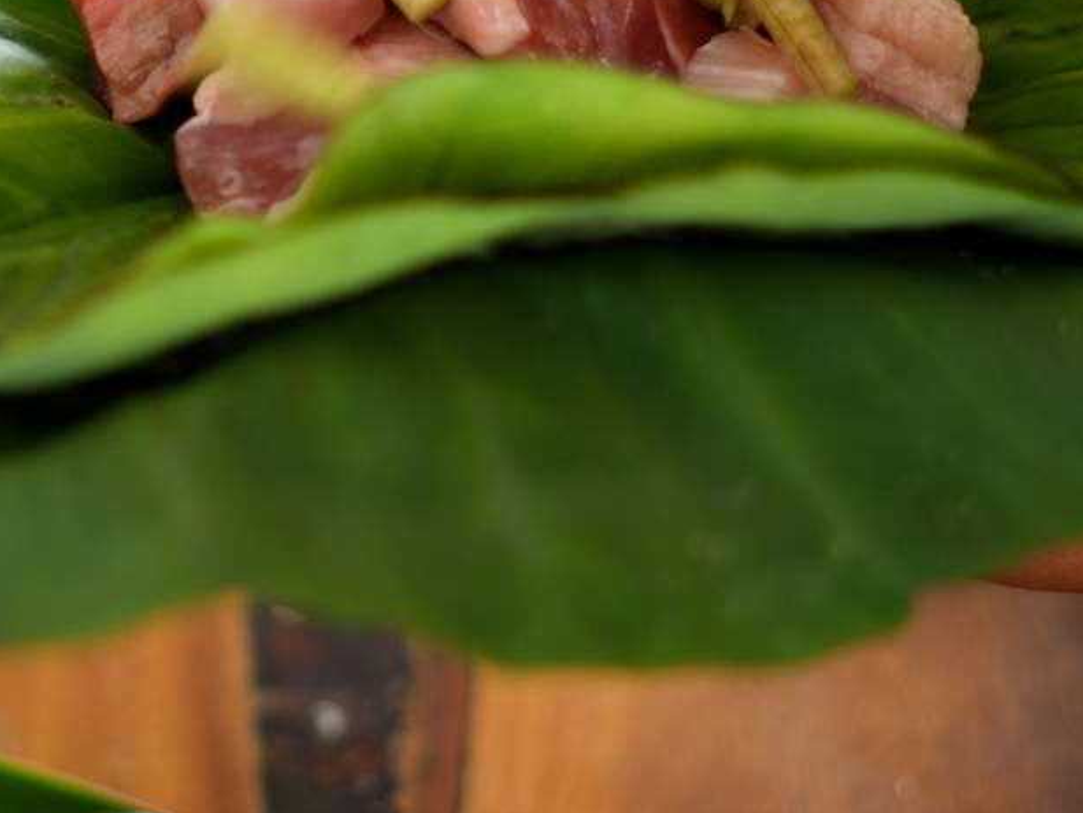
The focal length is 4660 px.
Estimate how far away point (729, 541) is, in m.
0.57
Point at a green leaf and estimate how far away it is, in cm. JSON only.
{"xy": [164, 278], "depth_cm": 56.6}
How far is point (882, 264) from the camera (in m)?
0.61
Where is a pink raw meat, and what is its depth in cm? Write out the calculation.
Pixel: (869, 39)
Edges: (694, 58), (976, 39)
Size in the image = sqrt((976 - 694)**2 + (58 - 39)**2) = 283 px
True size ~ 4.1 cm
Depth = focal length * true size / size in the image = 4660 * 4.1 / 283 = 67.5 cm
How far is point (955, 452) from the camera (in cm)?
58.9
